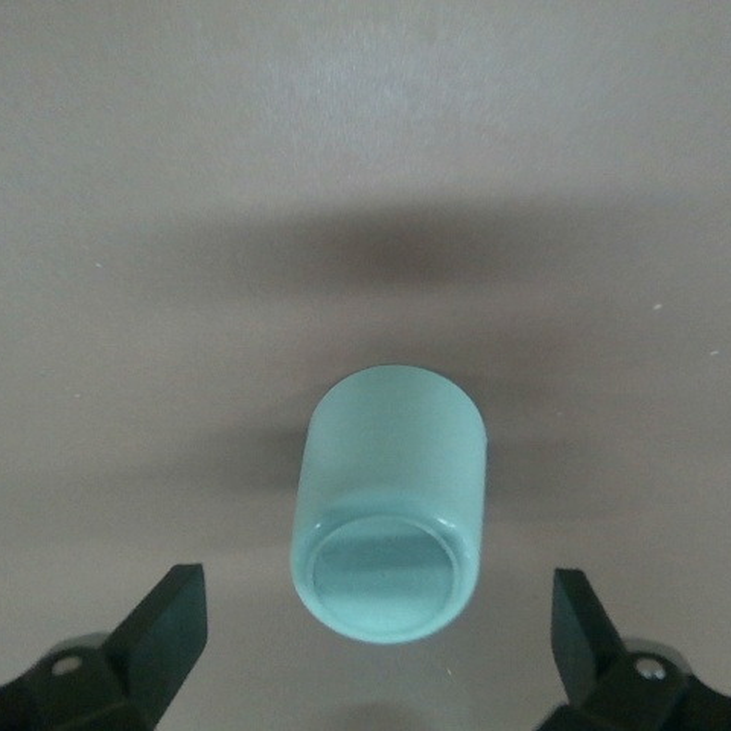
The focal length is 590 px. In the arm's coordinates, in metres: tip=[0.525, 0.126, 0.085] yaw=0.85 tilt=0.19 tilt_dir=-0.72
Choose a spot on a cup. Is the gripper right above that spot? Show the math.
Cup: pixel (390, 503)
Spot straight below the gripper: (386, 569)
Gap right in the image ≈ 0.002 m
Gap up in the image ≈ 0.020 m
Image right, in the arm's axes = (cos(yaw), sin(yaw)) = (cos(0.85), sin(0.85)) = (0.660, 0.751)
Image up, in the arm's axes = (-sin(yaw), cos(yaw)) = (-0.751, 0.660)
Move = gap right × image right + gap up × image up = 0.002 × (0.660, 0.751) + 0.020 × (-0.751, 0.660) = (-0.014, 0.015) m
Goal = tip + move = (0.525, 0.126) + (-0.014, 0.015) = (0.511, 0.141) m
Length of the move = √((-0.014)² + 0.015²) = 0.021 m
Lined up (within 0.02 m)? 0.021 ≥ 0.02, so no
